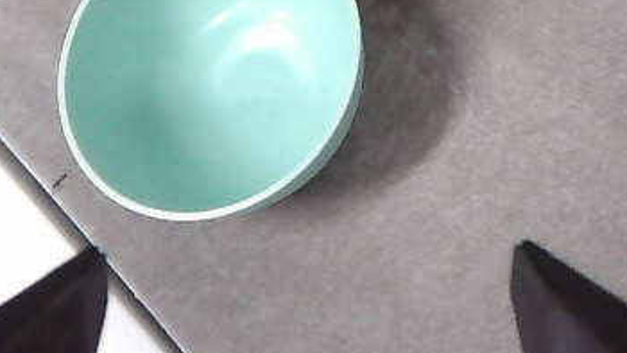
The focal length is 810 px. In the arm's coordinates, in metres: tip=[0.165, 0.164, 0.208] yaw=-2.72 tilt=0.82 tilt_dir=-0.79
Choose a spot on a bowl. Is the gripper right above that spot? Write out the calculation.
Bowl: pixel (212, 60)
Spot straight below the gripper: (489, 346)
Error right in the image ~ -0.108 m
Error up in the image ~ 0.119 m
Image right, in the arm's axes = (cos(yaw), sin(yaw)) = (cos(-2.72), sin(-2.72)) = (-0.912, -0.409)
Image up, in the arm's axes = (-sin(yaw), cos(yaw)) = (0.409, -0.912)
Move = error right * image right + error up * image up = -0.108 * (-0.912, -0.409) + 0.119 * (0.409, -0.912) = (0.147, -0.064) m
Target = tip + move = (0.165, 0.164) + (0.147, -0.064) = (0.312, 0.100) m
Distance to move = sqrt(0.147**2 + (-0.064)**2) = 0.160 m
Lined up (within 0.02 m)? 0.160 >= 0.02, so no
